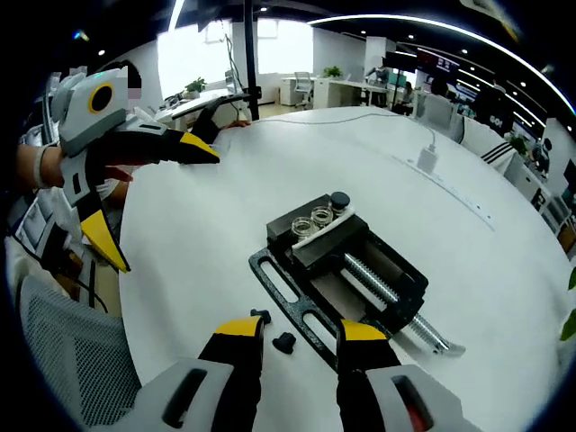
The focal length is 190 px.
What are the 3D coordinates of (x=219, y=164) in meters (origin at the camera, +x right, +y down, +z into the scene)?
(-0.160, -0.132, 0.357)

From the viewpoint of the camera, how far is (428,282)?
0.557 feet

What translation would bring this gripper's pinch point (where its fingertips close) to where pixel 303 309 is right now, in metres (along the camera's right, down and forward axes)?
(0.002, 0.009, 0.031)

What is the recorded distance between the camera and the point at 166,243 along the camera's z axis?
0.215 metres

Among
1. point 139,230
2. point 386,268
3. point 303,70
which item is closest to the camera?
point 386,268

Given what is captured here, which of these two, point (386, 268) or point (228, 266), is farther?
point (228, 266)

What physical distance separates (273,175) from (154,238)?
0.218 metres

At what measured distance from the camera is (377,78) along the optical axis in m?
2.373

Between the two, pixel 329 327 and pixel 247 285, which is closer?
pixel 329 327

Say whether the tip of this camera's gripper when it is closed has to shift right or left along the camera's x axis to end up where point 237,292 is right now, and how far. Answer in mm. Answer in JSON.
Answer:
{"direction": "left", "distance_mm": 62}

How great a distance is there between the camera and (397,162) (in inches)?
14.12

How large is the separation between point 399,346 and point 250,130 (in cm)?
58.2

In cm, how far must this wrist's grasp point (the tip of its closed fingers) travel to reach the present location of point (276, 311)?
4.3

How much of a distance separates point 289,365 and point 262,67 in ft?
14.839

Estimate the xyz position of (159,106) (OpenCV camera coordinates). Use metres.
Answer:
(-2.656, -2.365, 2.421)

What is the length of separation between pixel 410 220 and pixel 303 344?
213 mm

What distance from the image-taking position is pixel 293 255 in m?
0.155

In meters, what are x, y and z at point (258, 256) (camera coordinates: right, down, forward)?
(-0.039, 0.030, 0.196)

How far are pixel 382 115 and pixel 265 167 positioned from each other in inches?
27.96

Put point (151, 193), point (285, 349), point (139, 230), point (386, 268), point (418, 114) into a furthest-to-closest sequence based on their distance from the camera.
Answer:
point (418, 114) → point (151, 193) → point (139, 230) → point (386, 268) → point (285, 349)

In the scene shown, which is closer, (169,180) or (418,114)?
(169,180)

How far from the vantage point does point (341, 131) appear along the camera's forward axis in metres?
0.480

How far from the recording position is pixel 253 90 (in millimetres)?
650

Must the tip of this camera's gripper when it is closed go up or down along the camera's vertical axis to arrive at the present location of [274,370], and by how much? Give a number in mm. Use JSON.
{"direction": "down", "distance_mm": 54}

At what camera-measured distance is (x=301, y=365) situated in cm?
12.6

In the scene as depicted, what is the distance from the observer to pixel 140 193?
0.308 meters

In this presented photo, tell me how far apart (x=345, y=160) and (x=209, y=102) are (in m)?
0.503
